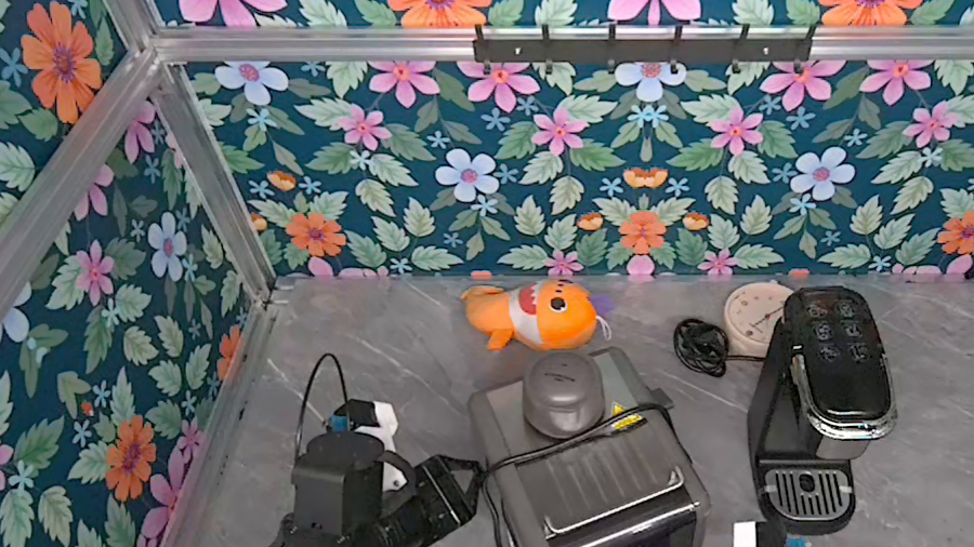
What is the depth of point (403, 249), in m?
1.222
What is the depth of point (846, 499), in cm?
96.7
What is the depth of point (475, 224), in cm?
118.3
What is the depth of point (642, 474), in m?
0.704
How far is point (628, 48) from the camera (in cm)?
93.7
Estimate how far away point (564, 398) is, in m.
0.707
